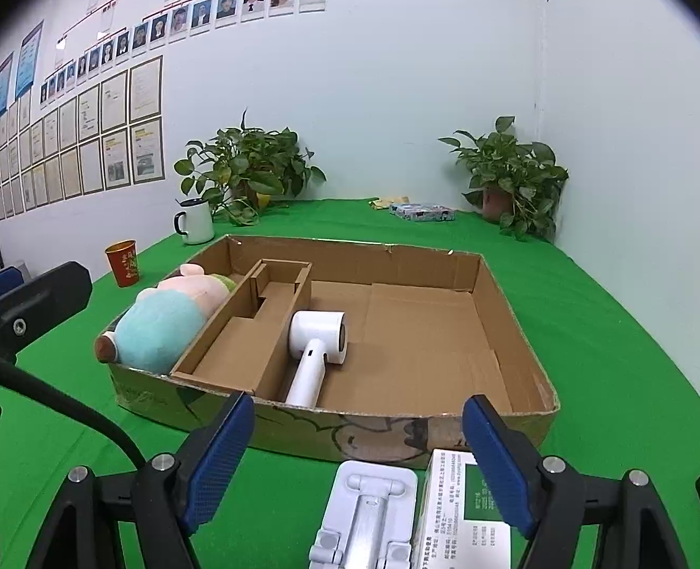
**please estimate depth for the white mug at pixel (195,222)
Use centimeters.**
Seen from the camera, the white mug at pixel (195,222) lies at a depth of 75.6 centimeters.

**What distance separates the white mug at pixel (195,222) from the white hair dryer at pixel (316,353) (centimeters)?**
The segment joining the white mug at pixel (195,222) and the white hair dryer at pixel (316,353) has a length of 61.4 centimeters.

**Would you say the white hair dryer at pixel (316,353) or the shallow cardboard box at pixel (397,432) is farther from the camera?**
Of the white hair dryer at pixel (316,353) and the shallow cardboard box at pixel (397,432), the one with the larger depth is the white hair dryer.

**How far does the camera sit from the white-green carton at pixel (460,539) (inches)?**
In camera coordinates, the white-green carton at pixel (460,539) has a depth of 5.9 inches.

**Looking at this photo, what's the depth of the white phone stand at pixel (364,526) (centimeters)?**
The white phone stand at pixel (364,526) has a depth from the camera of 17.4 centimeters.

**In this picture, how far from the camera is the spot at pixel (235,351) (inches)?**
The spot at pixel (235,351) sits 11.9 inches from the camera.

